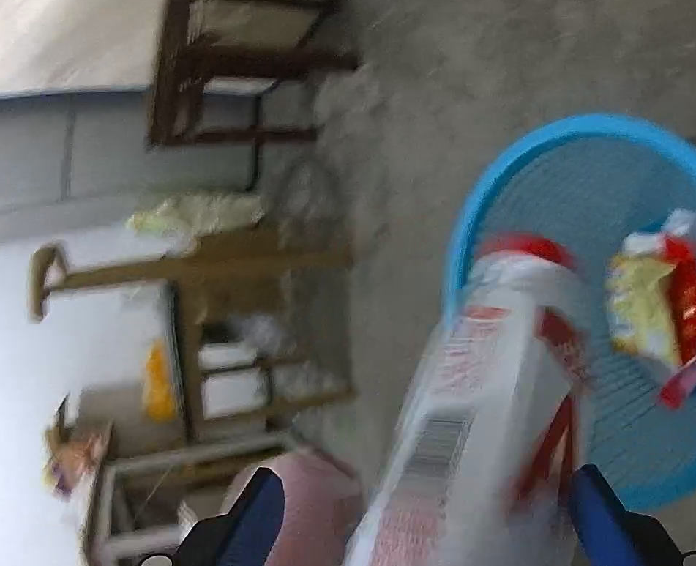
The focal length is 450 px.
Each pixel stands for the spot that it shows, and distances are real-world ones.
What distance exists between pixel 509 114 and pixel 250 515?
0.596m

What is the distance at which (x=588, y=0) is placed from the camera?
0.416 metres

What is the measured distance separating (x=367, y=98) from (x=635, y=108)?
0.604m

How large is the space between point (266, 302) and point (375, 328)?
0.603m

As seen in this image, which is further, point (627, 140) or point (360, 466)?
point (360, 466)

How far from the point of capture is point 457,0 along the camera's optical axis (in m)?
0.627

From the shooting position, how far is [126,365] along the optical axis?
6.424ft

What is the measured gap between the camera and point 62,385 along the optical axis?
1820 mm

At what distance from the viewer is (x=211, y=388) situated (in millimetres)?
1664

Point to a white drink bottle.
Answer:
[452,502]

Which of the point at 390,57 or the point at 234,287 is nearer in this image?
the point at 390,57

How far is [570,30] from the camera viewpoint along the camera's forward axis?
1.471ft

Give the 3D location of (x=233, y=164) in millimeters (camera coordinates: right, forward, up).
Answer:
(-433, 1603, 447)

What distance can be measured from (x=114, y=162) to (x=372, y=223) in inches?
42.64

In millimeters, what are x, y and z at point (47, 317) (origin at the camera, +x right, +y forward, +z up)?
(-1444, 1792, -86)

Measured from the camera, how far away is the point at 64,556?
5.707ft

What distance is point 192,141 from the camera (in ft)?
3.262

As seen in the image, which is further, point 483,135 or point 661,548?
point 483,135
